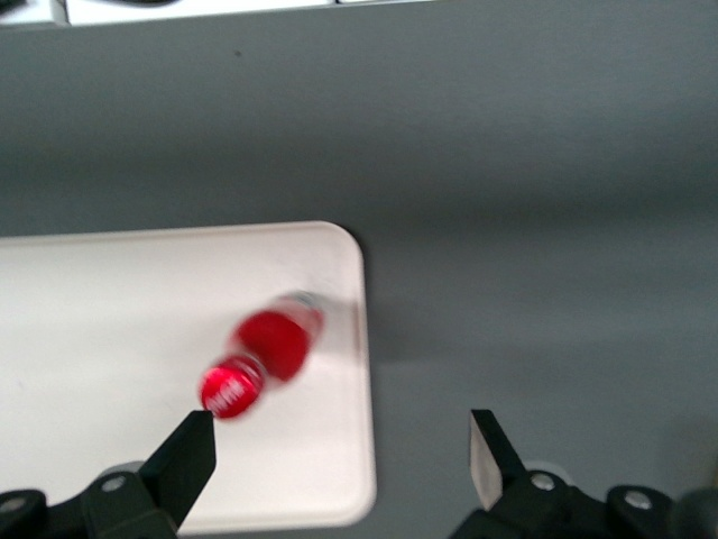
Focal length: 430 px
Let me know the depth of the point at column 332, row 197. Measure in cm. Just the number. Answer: 36.7
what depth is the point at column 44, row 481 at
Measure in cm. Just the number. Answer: 37.2
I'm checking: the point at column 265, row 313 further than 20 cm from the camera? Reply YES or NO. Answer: YES.
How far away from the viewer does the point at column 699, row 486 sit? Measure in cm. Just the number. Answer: 39.5
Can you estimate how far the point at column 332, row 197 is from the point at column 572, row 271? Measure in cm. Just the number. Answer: 21.9
